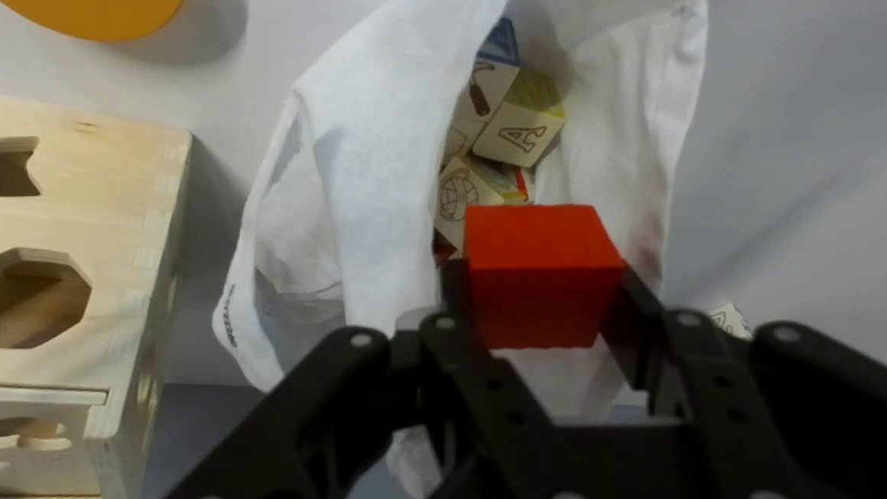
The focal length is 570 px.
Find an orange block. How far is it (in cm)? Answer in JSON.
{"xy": [545, 275], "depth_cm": 14.7}
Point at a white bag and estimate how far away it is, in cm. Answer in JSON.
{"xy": [383, 174], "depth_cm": 16.4}
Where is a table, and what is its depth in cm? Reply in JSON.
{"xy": [806, 82], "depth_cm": 26.8}
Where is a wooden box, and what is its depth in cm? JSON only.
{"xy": [113, 174], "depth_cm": 23.6}
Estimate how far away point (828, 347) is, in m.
0.11
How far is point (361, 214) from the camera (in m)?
0.17
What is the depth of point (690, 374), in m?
0.10
